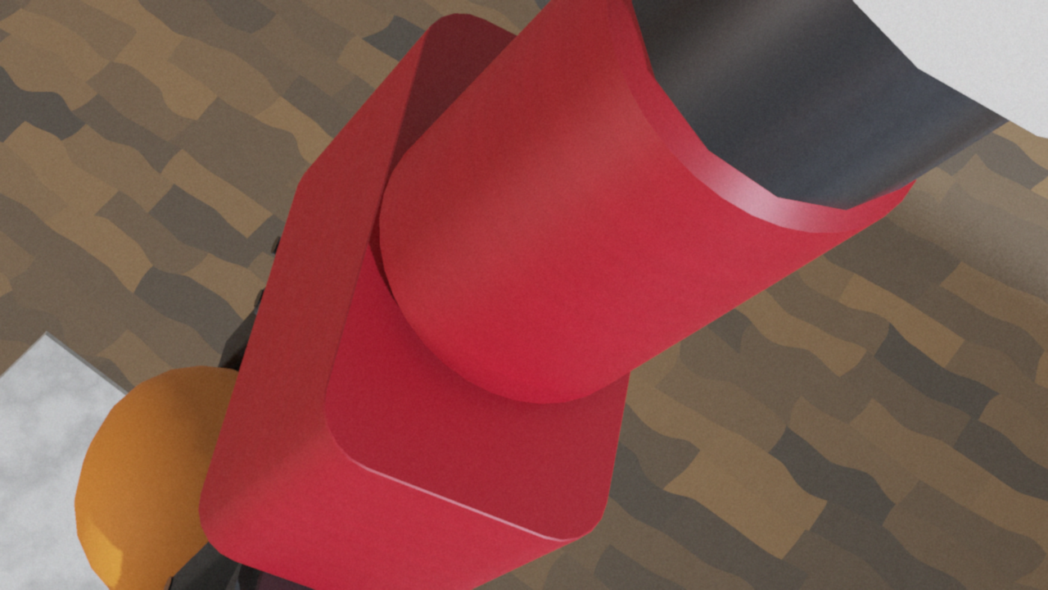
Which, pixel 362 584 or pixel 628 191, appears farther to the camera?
pixel 362 584

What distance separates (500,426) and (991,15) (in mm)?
124

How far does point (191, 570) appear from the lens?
0.332 meters

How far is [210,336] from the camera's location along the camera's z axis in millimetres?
1649

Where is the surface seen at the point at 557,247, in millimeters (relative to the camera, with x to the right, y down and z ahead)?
(5, -7, 219)

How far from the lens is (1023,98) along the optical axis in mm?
160

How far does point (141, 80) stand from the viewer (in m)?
1.806

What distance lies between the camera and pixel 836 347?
1648 mm

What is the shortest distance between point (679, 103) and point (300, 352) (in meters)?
0.099

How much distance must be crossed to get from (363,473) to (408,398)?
0.56 inches

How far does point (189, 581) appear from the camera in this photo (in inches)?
13.07

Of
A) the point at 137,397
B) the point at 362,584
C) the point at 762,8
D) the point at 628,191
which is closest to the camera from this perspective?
the point at 762,8

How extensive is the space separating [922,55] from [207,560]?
0.673ft

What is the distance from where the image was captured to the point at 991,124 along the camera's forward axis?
187mm

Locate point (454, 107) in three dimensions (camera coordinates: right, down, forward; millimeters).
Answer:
(-10, -28, 243)

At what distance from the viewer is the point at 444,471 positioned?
25.0cm

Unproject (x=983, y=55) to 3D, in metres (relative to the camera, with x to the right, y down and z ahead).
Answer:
(0.046, -0.024, 0.159)

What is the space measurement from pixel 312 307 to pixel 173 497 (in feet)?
0.361

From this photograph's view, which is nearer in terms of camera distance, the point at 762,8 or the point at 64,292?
the point at 762,8

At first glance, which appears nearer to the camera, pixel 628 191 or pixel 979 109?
pixel 979 109

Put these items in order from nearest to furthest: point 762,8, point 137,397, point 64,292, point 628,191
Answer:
point 762,8, point 628,191, point 137,397, point 64,292

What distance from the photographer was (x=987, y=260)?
1700 mm

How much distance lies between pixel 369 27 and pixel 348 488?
1.635m
